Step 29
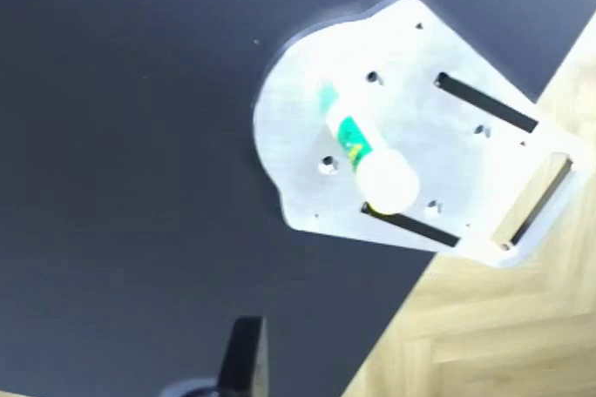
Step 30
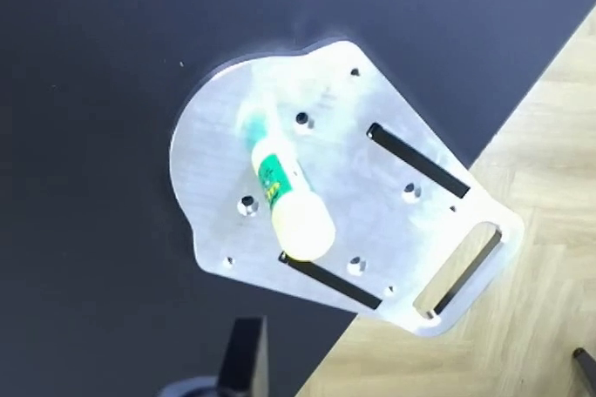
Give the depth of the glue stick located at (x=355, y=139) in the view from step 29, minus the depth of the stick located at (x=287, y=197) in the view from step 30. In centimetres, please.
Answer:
5.7 cm
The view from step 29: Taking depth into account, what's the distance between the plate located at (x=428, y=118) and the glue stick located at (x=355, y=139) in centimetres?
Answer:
9.3 cm
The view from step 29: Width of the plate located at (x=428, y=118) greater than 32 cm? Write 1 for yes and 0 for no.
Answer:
0
